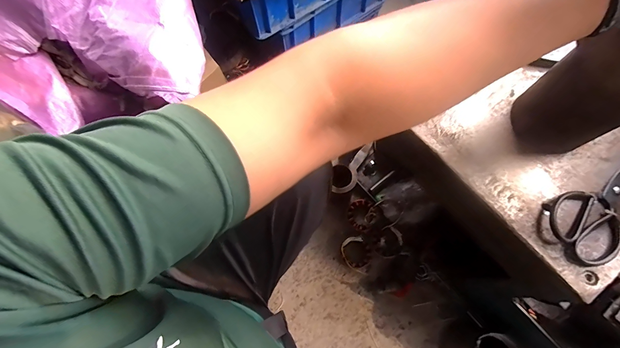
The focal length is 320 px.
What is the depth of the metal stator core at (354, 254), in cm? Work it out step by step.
Edge pixels: (359, 235), (359, 271)
True size: about 9.5 cm
Apparent size = 271 - 235 = 36 px
Distance = focal length * true size / apparent size = 320 * 9.5 / 36 = 84.4 cm
